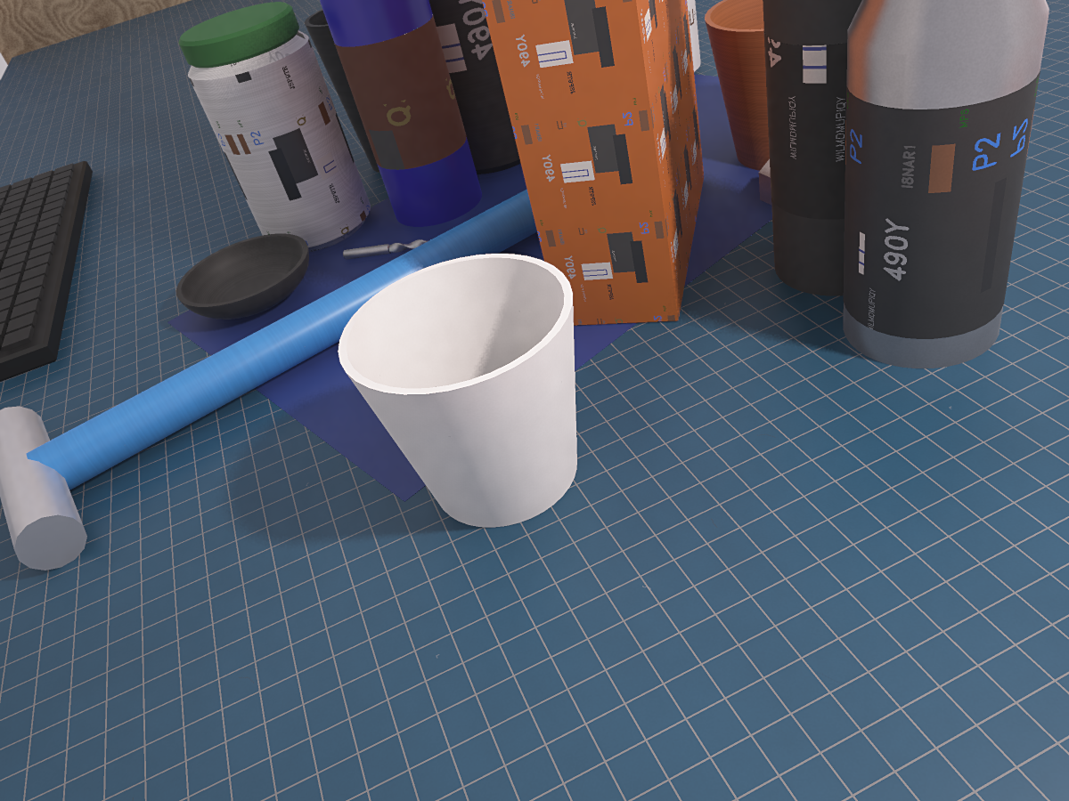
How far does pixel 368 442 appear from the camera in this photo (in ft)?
1.252

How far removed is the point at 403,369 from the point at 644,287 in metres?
0.126

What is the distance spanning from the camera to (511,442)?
0.290 m

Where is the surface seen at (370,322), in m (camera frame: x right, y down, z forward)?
(-0.062, -0.030, 0.318)

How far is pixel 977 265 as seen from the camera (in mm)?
311

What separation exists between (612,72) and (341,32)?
21.4 cm

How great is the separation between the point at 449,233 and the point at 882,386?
0.245m

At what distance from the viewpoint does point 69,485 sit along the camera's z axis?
39.3cm

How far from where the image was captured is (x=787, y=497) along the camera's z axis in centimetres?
30.4

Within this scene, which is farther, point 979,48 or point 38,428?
point 38,428

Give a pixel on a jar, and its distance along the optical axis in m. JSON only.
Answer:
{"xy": [276, 123], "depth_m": 0.493}

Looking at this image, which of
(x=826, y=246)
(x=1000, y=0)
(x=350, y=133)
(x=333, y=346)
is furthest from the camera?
(x=350, y=133)

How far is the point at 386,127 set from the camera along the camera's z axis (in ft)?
1.650

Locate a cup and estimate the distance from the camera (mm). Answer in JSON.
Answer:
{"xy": [490, 420], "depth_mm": 279}

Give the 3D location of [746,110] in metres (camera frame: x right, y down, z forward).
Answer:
(0.121, -0.165, 0.478)

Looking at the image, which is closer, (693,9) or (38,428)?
(38,428)

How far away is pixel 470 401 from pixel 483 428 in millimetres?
14

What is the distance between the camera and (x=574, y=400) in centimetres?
31.4

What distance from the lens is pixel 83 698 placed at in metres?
0.303
